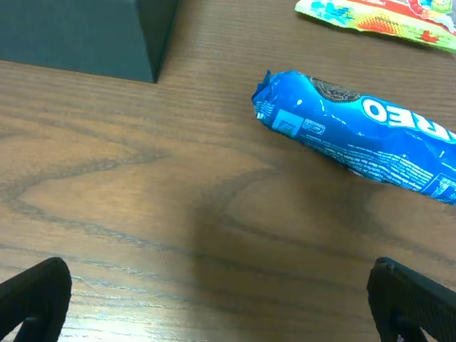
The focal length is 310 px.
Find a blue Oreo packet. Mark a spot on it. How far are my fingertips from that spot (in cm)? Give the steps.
Where the fingertips would meet: pixel (216, 282), depth ~ 9.5 cm
Blue Oreo packet: pixel (388, 142), depth ~ 19.1 cm
Forward = object depth - fingertip depth = 19.1 - 9.5 = 9.6 cm
Right of the fingertips ~ 10.6 cm
Down from the fingertips ~ -5.1 cm
Total distance = sqrt(forward**2 + right**2 + down**2) = sqrt(9.6**2 + 10.6**2 + (-5.1)**2) = 15.2 cm
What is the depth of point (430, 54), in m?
0.268
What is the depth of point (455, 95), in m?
0.253
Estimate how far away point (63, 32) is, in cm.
20.4
